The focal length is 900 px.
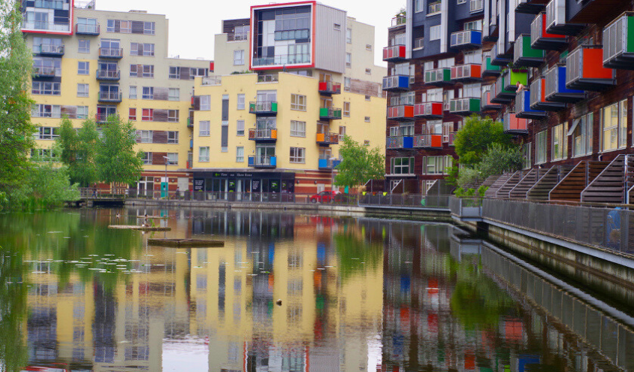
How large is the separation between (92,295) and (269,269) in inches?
288

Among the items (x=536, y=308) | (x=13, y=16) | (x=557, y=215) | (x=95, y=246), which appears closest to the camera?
(x=536, y=308)

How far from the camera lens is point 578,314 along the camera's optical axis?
16.7 meters

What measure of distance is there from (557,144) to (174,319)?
31.7 m

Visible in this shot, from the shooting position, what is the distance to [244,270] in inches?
963

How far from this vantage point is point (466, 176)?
60.9 m

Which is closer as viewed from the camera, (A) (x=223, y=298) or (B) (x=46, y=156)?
(A) (x=223, y=298)

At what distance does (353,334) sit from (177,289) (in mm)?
6554

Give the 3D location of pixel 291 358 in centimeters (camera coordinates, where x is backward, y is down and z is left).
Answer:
(-1213, 231, 35)

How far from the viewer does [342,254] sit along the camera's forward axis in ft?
102

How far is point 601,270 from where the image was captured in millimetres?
21186

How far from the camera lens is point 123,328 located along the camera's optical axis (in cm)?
1439

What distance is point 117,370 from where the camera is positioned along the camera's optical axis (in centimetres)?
1130

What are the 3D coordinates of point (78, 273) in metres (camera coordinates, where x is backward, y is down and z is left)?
(-22.43, 2.18, 5.91)

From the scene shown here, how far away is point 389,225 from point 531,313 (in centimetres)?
4005

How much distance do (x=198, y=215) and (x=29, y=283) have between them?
5123cm

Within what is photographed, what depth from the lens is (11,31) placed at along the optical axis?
145 feet

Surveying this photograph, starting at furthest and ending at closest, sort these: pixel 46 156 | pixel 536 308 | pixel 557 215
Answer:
pixel 46 156, pixel 557 215, pixel 536 308

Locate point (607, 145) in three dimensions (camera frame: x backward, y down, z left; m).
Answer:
(-33.57, -1.51, -10.83)

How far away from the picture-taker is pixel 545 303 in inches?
715

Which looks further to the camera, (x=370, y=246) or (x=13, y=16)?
(x=13, y=16)

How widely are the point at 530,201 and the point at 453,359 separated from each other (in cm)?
1988

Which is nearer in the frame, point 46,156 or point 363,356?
point 363,356
